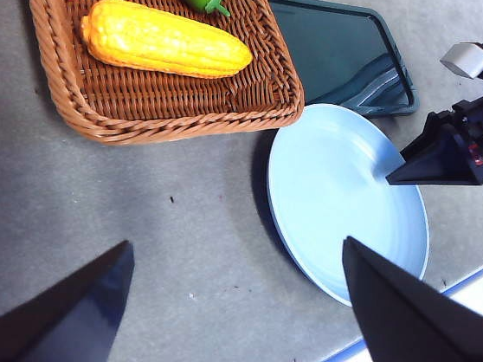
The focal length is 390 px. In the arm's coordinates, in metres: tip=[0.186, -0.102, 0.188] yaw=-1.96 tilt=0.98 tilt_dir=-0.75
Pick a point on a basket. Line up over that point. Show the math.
Basket: pixel (85, 116)
Where the gripper would land: (116, 321)
Offset right in the image ≈ -0.049 m
Offset up in the image ≈ 0.099 m
Image right, in the arm's axes = (cos(yaw), sin(yaw)) = (cos(-1.96), sin(-1.96)) = (-0.379, -0.925)
Image up, in the arm's axes = (-sin(yaw), cos(yaw)) = (0.925, -0.379)
Move = offset right × image right + offset up × image up = -0.049 × (-0.379, -0.925) + 0.099 × (0.925, -0.379) = (0.110, 0.008) m
Goal = tip + move = (0.186, -0.102) + (0.110, 0.008) = (0.296, -0.094) m
Distance to move = √(0.110² + 0.008²) = 0.110 m
Lined up before the move (within 0.02 m)? 0.110 ≥ 0.02, so no
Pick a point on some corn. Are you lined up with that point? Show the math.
Corn: pixel (166, 37)
Where the gripper would land: (116, 321)
Offset right in the image ≈ -0.007 m (as if seen from straight overhead; perspective puts the point's pixel right of the landing spot)
Offset up in the image ≈ 0.188 m
Image right, in the arm's axes = (cos(yaw), sin(yaw)) = (cos(-1.96), sin(-1.96)) = (-0.379, -0.925)
Image up, in the arm's axes = (-sin(yaw), cos(yaw)) = (0.925, -0.379)
Move = offset right × image right + offset up × image up = -0.007 × (-0.379, -0.925) + 0.188 × (0.925, -0.379) = (0.177, -0.065) m
Goal = tip + move = (0.186, -0.102) + (0.177, -0.065) = (0.363, -0.167) m
Distance to move = √(0.177² + (-0.065)²) = 0.189 m
Lined up (within 0.02 m)? 0.189 ≥ 0.02, so no
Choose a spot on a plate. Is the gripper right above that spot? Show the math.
Plate: pixel (302, 206)
Where the gripper would land: (116, 321)
Offset right in the image ≈ 0.155 m
Offset up in the image ≈ 0.107 m
Image right, in the arm's axes = (cos(yaw), sin(yaw)) = (cos(-1.96), sin(-1.96)) = (-0.379, -0.925)
Image up, in the arm's axes = (-sin(yaw), cos(yaw)) = (0.925, -0.379)
Move = offset right × image right + offset up × image up = 0.155 × (-0.379, -0.925) + 0.107 × (0.925, -0.379) = (0.040, -0.184) m
Goal = tip + move = (0.186, -0.102) + (0.040, -0.184) = (0.226, -0.286) m
Distance to move = √(0.040² + (-0.184)²) = 0.188 m
Lined up (within 0.02 m)? 0.188 ≥ 0.02, so no
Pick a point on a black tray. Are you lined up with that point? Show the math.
Black tray: pixel (338, 50)
Where the gripper would land: (116, 321)
Offset right in the image ≈ 0.221 m
Offset up in the image ≈ 0.325 m
Image right, in the arm's axes = (cos(yaw), sin(yaw)) = (cos(-1.96), sin(-1.96)) = (-0.379, -0.925)
Image up, in the arm's axes = (-sin(yaw), cos(yaw)) = (0.925, -0.379)
Move = offset right × image right + offset up × image up = 0.221 × (-0.379, -0.925) + 0.325 × (0.925, -0.379) = (0.217, -0.328) m
Goal = tip + move = (0.186, -0.102) + (0.217, -0.328) = (0.403, -0.430) m
Distance to move = √(0.217² + (-0.328)²) = 0.393 m
Lined up (within 0.02 m)? 0.393 ≥ 0.02, so no
